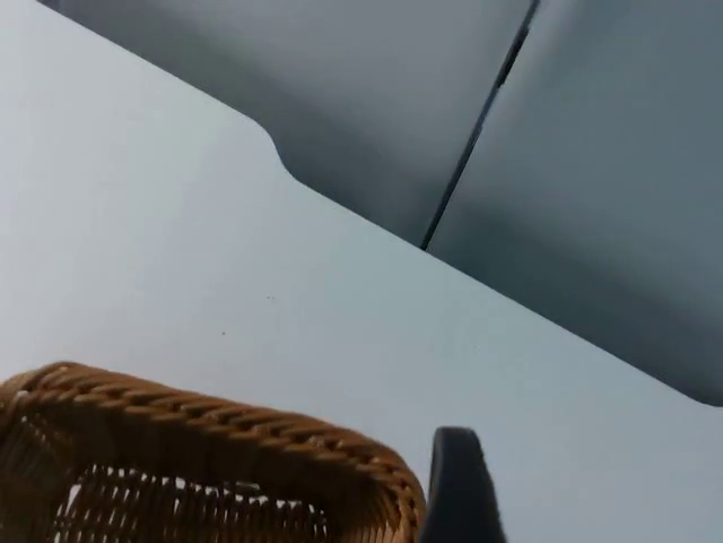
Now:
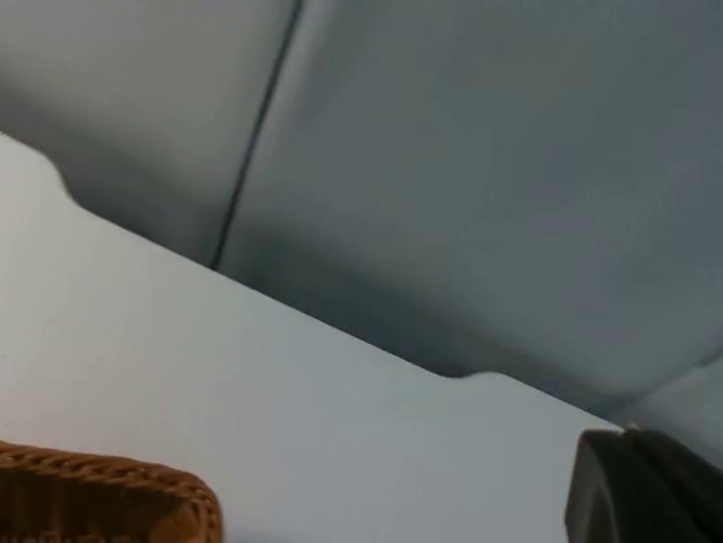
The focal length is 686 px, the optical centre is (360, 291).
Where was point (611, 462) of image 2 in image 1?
on the gripper
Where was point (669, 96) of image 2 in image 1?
out of view
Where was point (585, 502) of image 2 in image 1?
on the gripper
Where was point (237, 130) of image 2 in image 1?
[481, 91]
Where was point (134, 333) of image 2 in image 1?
[351, 316]
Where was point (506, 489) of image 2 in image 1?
out of view
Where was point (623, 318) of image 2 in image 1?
out of view
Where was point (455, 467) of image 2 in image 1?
out of view
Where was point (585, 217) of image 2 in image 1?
out of view
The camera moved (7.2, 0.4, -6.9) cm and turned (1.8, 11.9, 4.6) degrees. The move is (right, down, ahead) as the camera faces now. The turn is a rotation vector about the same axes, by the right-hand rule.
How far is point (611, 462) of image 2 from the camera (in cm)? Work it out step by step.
Match in image 1: it moves with the camera, so can't triangulate
Estimated depth ≈ 10.4 cm
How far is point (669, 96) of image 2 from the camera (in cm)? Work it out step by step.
Match in image 1: out of view, so can't triangulate
Estimated depth ≈ 43.9 cm
